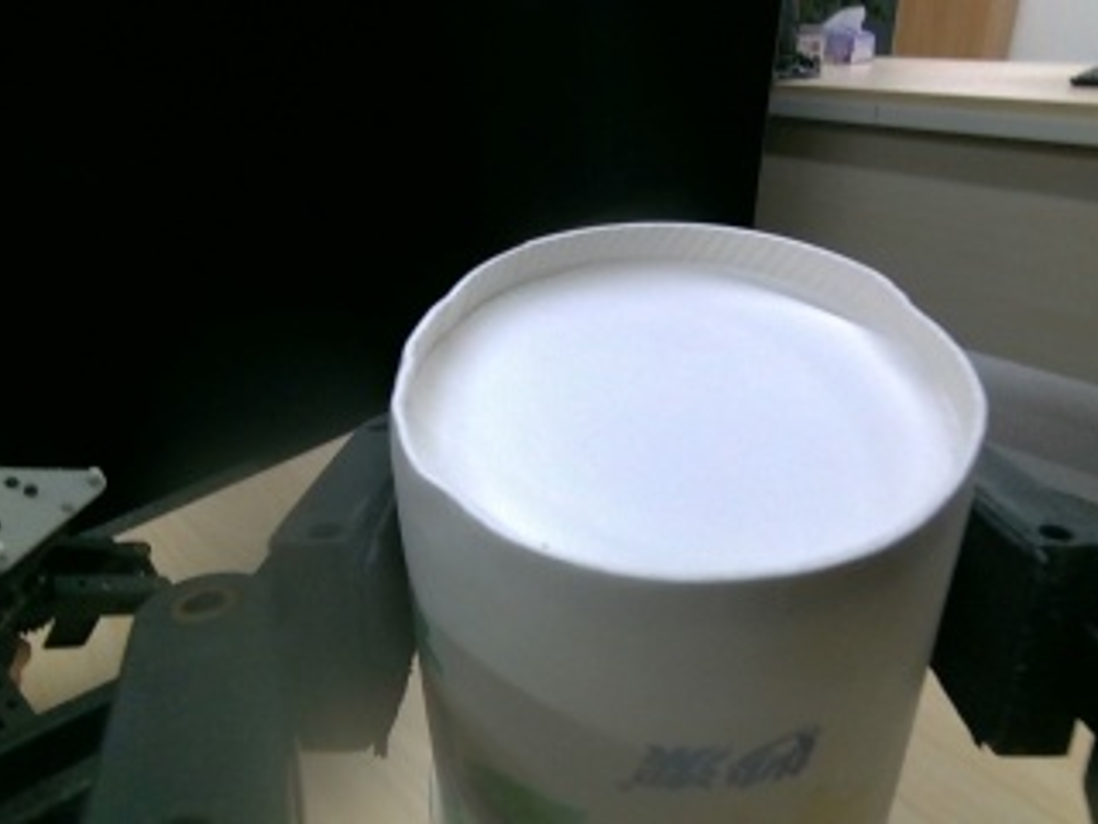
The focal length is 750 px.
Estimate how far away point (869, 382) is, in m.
0.079
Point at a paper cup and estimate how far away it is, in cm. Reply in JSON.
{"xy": [691, 406], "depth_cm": 7.6}
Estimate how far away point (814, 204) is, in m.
1.733
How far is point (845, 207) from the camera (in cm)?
168.2
